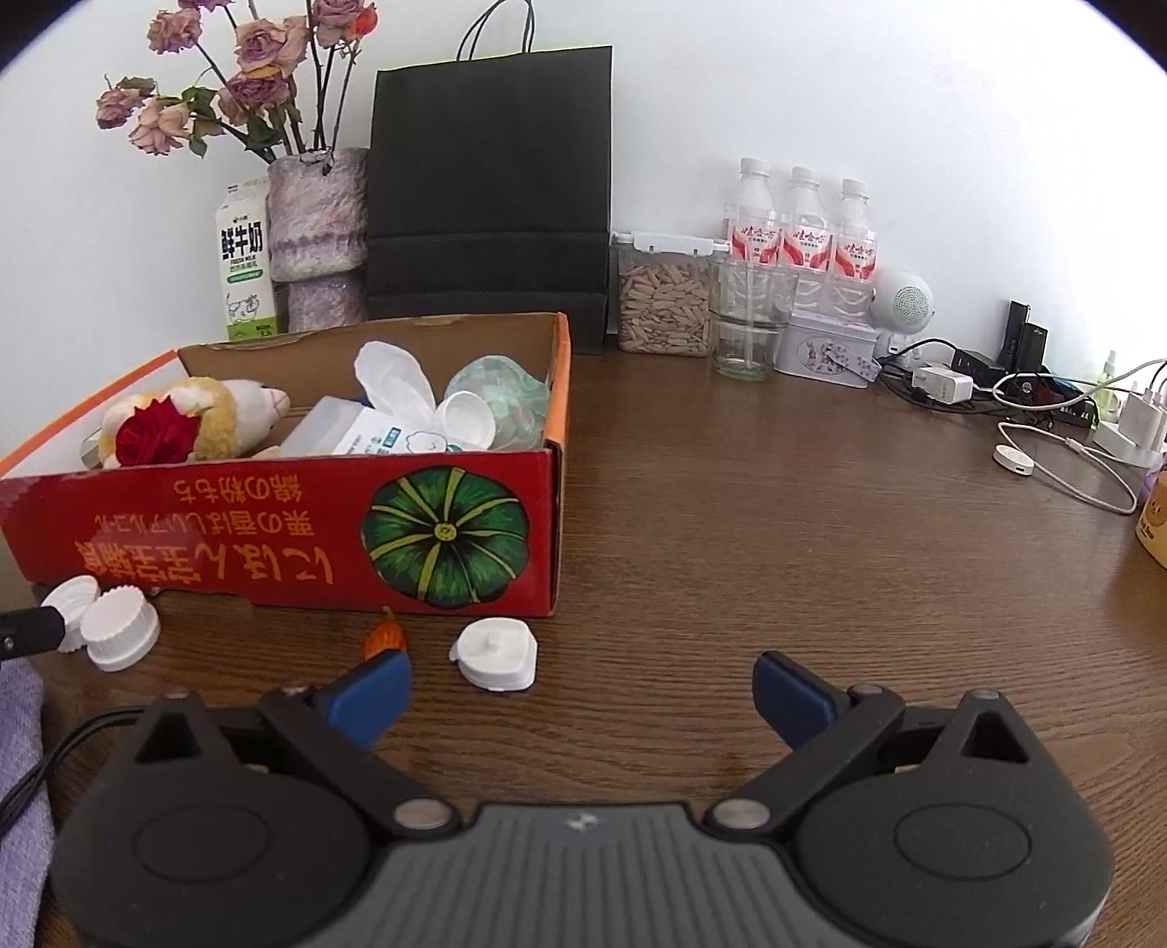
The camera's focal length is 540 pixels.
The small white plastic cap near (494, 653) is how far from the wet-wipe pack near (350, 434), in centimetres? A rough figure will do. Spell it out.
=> Ten centimetres.
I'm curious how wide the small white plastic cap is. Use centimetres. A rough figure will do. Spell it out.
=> Three centimetres.
